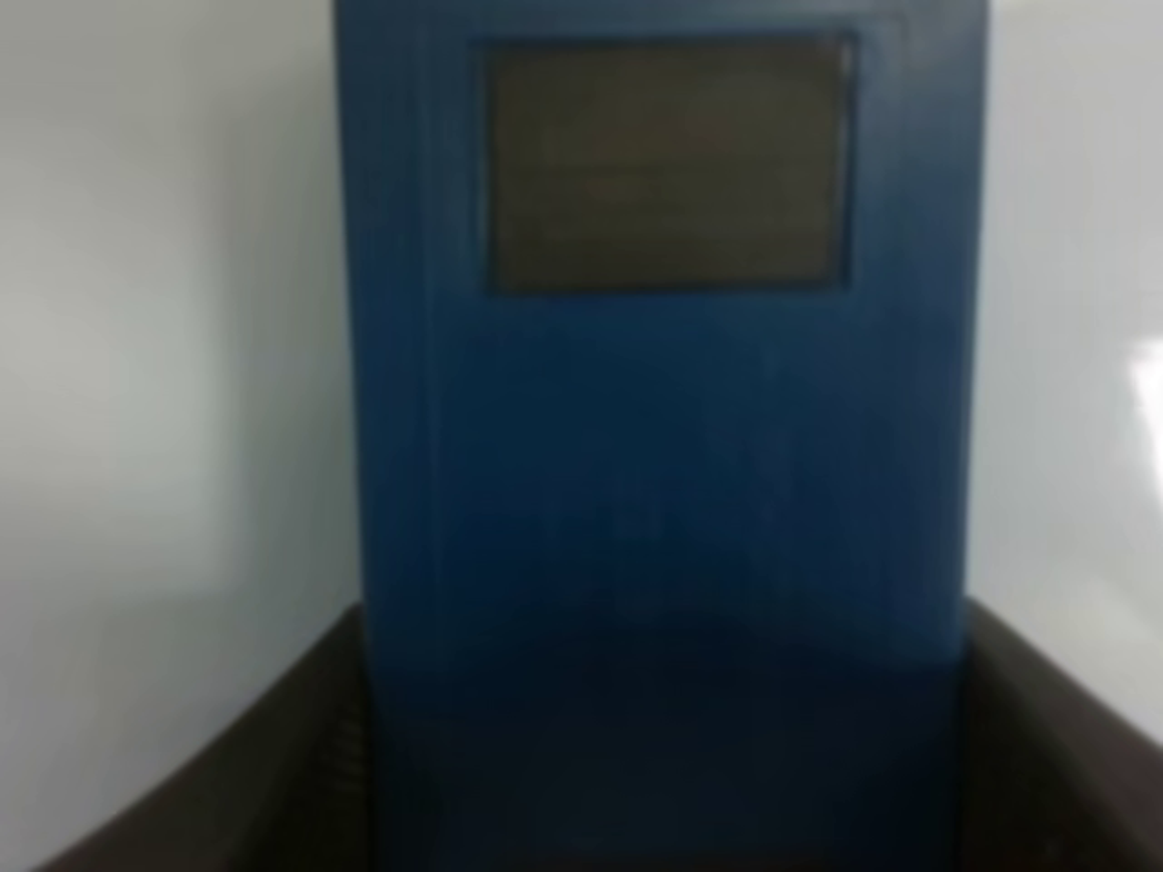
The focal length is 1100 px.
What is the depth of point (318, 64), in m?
0.134
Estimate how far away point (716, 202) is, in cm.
9.1
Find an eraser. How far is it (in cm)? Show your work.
Position in the image: (664, 453)
Opposite edges: (358, 436), (967, 436)
Apparent size = 967 − 358 = 609 px
Actual size ≈ 5.2 cm
Depth = focal length × actual size / apparent size = 1100 × 5.2 / 609 = 9.4 cm
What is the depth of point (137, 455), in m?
0.138
